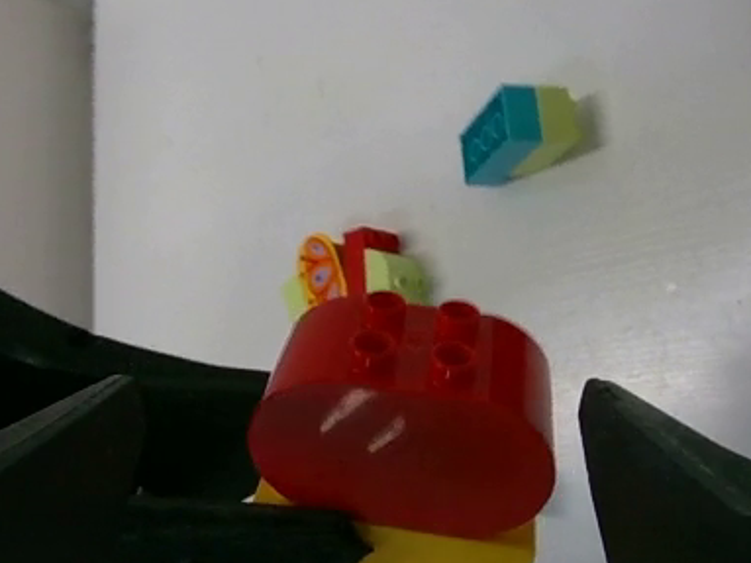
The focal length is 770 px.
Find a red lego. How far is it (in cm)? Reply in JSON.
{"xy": [402, 414], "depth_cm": 14.7}
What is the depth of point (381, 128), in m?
0.525
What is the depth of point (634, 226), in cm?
39.1
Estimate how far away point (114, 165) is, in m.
0.800
